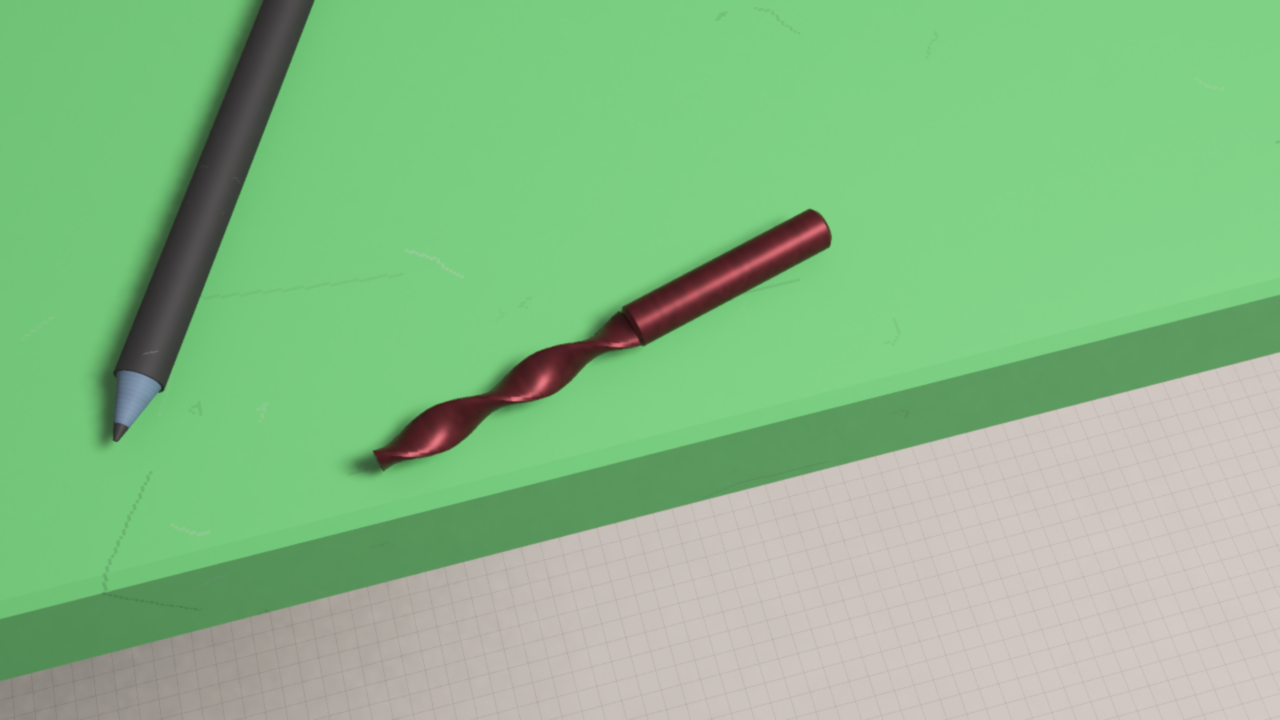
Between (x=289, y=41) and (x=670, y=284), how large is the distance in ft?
0.259

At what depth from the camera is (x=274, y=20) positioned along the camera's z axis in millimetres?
266

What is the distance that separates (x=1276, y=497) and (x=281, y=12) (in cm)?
95.0

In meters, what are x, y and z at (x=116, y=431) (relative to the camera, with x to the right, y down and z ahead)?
(-0.078, 0.011, 0.238)

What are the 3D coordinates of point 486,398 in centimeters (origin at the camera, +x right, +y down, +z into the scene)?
(-2.3, 0.6, 23.6)

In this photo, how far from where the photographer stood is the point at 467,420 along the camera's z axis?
0.238 m

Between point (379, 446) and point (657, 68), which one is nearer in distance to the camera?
point (379, 446)

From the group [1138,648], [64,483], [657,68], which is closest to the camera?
[64,483]

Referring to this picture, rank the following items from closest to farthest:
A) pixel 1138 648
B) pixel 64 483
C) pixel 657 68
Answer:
pixel 64 483 < pixel 657 68 < pixel 1138 648

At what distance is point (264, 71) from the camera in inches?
10.32

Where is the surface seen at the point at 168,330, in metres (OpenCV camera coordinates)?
(-0.072, -0.004, 0.242)

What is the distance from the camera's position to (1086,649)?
1027 millimetres

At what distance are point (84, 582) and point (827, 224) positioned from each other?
0.124 metres

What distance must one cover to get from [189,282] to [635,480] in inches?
2.97

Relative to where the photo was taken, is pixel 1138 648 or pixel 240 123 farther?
pixel 1138 648

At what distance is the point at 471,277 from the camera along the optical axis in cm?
25.3

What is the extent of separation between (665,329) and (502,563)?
0.835 meters

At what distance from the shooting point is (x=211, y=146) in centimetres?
25.6

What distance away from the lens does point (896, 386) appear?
245mm

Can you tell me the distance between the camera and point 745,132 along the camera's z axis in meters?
0.264

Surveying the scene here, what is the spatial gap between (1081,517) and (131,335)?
0.910 metres

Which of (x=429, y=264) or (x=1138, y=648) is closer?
(x=429, y=264)

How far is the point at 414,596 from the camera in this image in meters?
1.052
